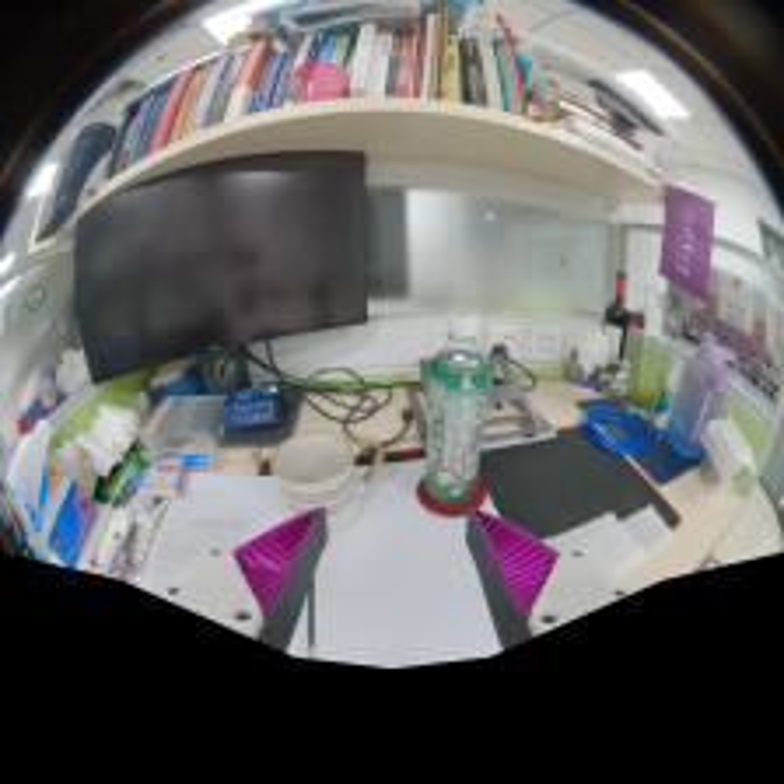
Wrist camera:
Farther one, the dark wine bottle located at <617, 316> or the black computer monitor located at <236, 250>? the dark wine bottle
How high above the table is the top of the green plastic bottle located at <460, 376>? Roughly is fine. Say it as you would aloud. twenty-one centimetres
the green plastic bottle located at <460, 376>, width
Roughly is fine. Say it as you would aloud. five centimetres
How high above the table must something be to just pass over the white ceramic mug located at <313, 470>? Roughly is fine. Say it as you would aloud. nine centimetres
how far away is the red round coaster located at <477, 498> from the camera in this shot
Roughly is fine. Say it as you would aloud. thirty-five centimetres
